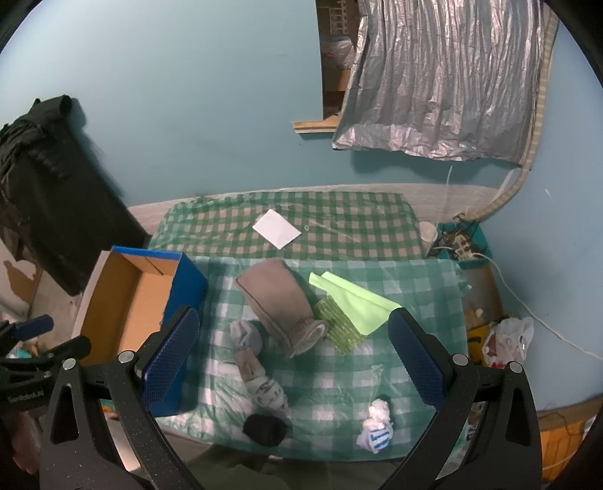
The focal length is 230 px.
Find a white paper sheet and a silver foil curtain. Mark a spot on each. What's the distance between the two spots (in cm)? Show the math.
White paper sheet: pixel (277, 228), depth ~ 93.1 cm
Silver foil curtain: pixel (437, 83), depth ~ 48.7 cm
Gap across the image ~ 67.5 cm
Depth gap = 93.1 - 48.7 = 44.4 cm
Total distance = sqrt(gap across the image**2 + depth gap**2) = sqrt(67.5**2 + 44.4**2) = 80.8 cm
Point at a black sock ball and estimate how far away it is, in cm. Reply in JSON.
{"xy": [263, 430], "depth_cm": 26.3}
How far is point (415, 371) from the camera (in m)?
0.07
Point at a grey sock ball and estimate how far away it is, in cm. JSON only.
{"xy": [247, 333], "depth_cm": 36.6}
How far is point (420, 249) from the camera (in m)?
0.80
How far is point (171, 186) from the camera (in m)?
0.97
